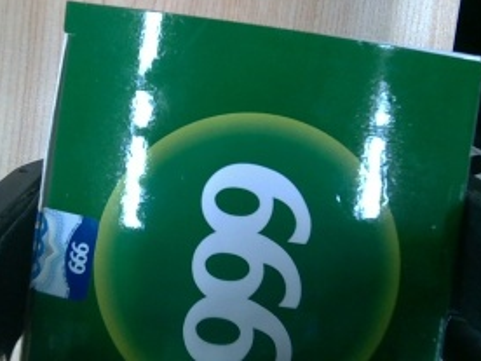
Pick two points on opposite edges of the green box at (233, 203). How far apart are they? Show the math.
Physical size ~ 7.9 cm
Edges: (44, 178), (455, 234)
Size in pixels = sqrt((455 - 44)**2 + (234 - 178)**2) = 415 px
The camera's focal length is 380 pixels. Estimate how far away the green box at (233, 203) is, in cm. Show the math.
Distance = focal length * physical size / size in pixels = 380 * 7.9 / 415 = 7.2 cm
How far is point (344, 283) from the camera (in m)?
0.072
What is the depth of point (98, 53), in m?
0.071
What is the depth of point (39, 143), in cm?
14.4
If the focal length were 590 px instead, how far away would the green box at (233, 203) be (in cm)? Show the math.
Distance = focal length * physical size / size in pixels = 590 * 7.9 / 415 = 11.2 cm
